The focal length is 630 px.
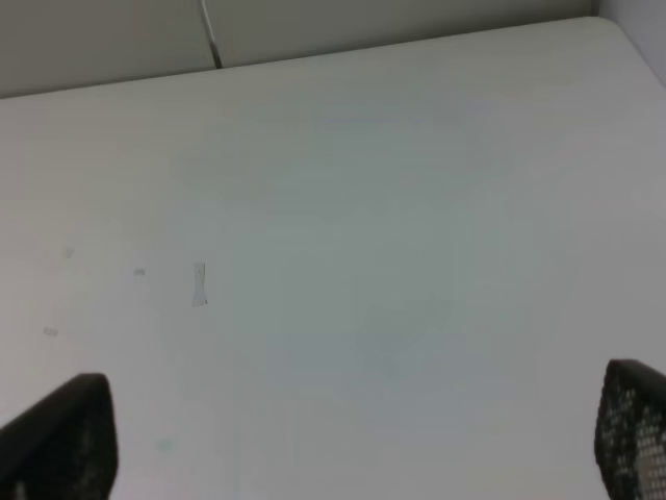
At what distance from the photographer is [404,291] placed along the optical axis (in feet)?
1.502

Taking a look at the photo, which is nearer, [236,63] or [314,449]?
[314,449]

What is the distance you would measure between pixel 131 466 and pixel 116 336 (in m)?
0.099

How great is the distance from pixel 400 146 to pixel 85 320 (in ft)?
0.959

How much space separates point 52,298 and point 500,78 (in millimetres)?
436

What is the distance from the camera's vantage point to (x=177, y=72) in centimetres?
67.1

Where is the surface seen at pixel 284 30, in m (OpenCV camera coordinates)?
(-0.052, -0.224, 0.646)

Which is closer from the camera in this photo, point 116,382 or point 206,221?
point 116,382

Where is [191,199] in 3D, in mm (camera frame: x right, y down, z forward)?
(-122, -45, 537)

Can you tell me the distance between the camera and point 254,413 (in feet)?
1.339

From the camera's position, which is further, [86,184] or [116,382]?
[86,184]

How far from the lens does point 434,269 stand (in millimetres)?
468

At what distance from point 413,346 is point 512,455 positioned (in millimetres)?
92

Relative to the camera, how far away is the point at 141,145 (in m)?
0.588

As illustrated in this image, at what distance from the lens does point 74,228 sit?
526 mm

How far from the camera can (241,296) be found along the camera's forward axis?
0.468m

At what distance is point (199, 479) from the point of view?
384mm

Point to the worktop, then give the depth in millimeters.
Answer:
[363, 229], 499 millimeters
